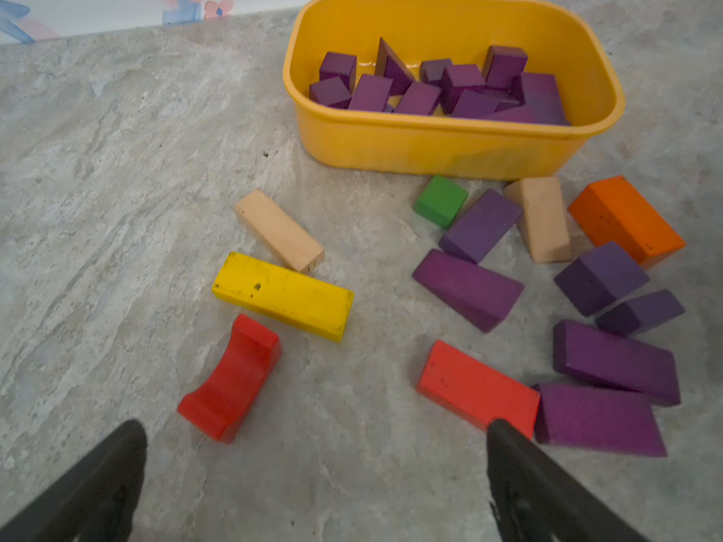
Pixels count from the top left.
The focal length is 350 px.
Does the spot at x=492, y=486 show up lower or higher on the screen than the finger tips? lower
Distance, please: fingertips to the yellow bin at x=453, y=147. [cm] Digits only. 21.7
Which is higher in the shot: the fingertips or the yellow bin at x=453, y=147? the yellow bin at x=453, y=147
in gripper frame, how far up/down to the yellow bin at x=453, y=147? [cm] 2.4 up
